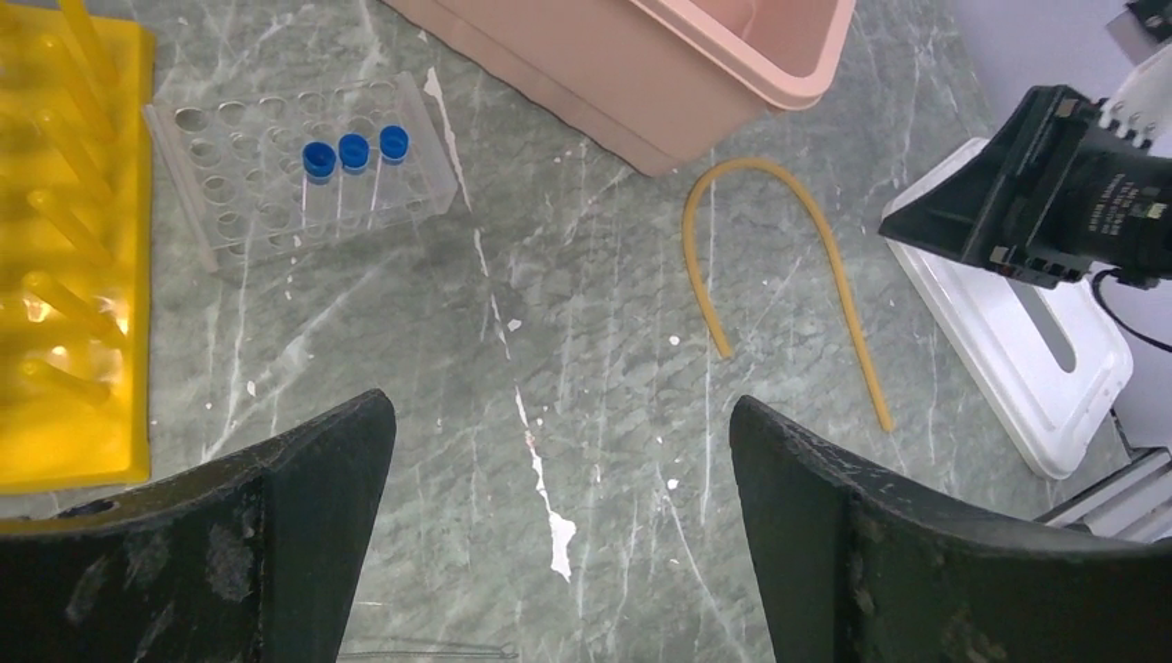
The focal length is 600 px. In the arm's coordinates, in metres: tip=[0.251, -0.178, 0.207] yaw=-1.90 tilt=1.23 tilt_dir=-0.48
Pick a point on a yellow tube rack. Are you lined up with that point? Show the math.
Yellow tube rack: at (75, 58)
Where the gripper would land if lowered straight down: (424, 468)
Error right in the picture ≈ -0.191 m
Error up in the picture ≈ 0.187 m
Picture right, in the arm's axes = (cos(yaw), sin(yaw)) = (cos(-1.90), sin(-1.90)) = (-0.323, -0.946)
Picture up, in the arm's axes = (-sin(yaw), cos(yaw)) = (0.946, -0.323)
Move = error right × picture right + error up × picture up = -0.191 × (-0.323, -0.946) + 0.187 × (0.946, -0.323) = (0.239, 0.120) m
New position = tip + move = (0.251, -0.178) + (0.239, 0.120) = (0.490, -0.058) m
Distance to move = √(0.239² + 0.120²) = 0.267 m
Lined up (within 0.02 m)? 0.267 ≥ 0.02, so no
